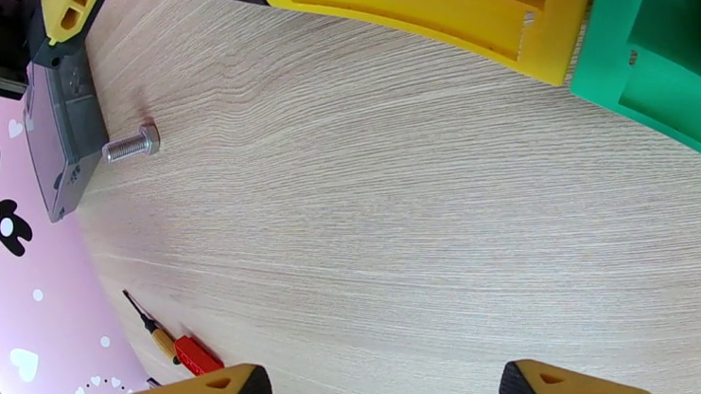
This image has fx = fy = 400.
If the gripper slid straight sideways into the metal bolt at [145, 144], which side of the metal bolt at [145, 144], as the camera sees it, would not take the hit, right or left?
Answer: left
If the photo were rotated a quarter turn clockwise, would the green container at [649, 65] end up nearer the bottom or top?
Answer: bottom
